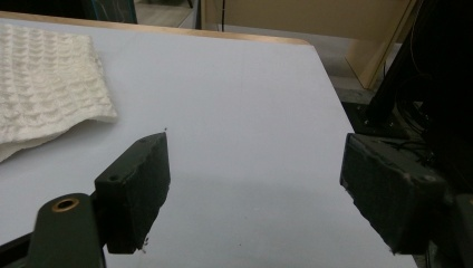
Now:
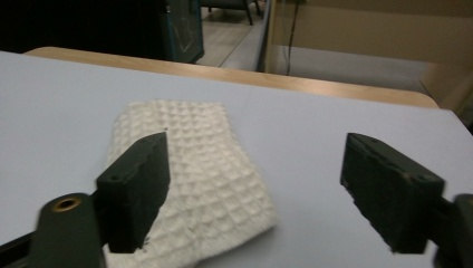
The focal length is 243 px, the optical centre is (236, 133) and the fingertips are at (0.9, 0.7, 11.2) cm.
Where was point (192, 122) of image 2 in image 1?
[46, 46]
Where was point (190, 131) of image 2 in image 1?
[41, 52]
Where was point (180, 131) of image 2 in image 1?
[27, 50]
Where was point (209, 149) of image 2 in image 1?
[60, 67]
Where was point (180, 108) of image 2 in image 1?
[34, 34]
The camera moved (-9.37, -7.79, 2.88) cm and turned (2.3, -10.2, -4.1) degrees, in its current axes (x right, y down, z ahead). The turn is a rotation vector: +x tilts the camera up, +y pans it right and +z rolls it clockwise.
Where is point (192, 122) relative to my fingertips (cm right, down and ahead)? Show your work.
Match in image 1: (46, 46)
Lens distortion: small
With the camera's turn undone = (46, 46) rotated by (-2.3, 10.2, 4.1) degrees = (115, 55)
Parallax in x = 115 - 192 = -77 px
Pixels from centre = 115 - 236 = -121 px
Depth = (focal length · move right - pixels from centre · move ahead) / parallax = (243 · (-9.37) - (-121) · 2.88) / (-77) = (-2276.91 - (-348.48)) / (-77) = -1928.43 / (-77) = 25.0 cm
Right of the camera = (x - centre x) · depth / focal length = (192 - 236) · 25.0 / 243 = -4.5 cm
Down from the camera = (y - centre y) · depth / focal length = (122 - 133) · 25.0 / 243 = -1.1 cm
From the fingertips = (right, down, depth) - fingertips = (-4.5, -1.1, 25.0) - (0.9, 0.7, 11.2) = (-5.4, -1.8, 13.8) cm
If I closed now, would that point be between the fingertips? no
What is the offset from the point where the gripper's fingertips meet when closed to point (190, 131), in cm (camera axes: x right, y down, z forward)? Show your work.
Match in image 1: (41, 52)
Lens distortion: small
With the camera's turn undone = (41, 52) rotated by (-2.3, 10.2, 4.1) degrees = (111, 60)
Parallax in x = 111 - 190 = -79 px
Pixels from centre = 111 - 236 = -125 px
Depth = (focal length · move right - pixels from centre · move ahead) / parallax = (243 · (-9.37) - (-125) · 2.88) / (-79) = (-2276.91 - (-360)) / (-79) = -1916.91 / (-79) = 24.3 cm
Right of the camera = (x - centre x) · depth / focal length = (190 - 236) · 24.3 / 243 = -4.6 cm
Down from the camera = (y - centre y) · depth / focal length = (131 - 133) · 24.3 / 243 = -0.2 cm
From the fingertips = (right, down, depth) - fingertips = (-4.6, -0.2, 24.3) - (0.9, 0.7, 11.2) = (-5.5, -0.9, 13.1) cm
If I closed now, would that point be between the fingertips? no
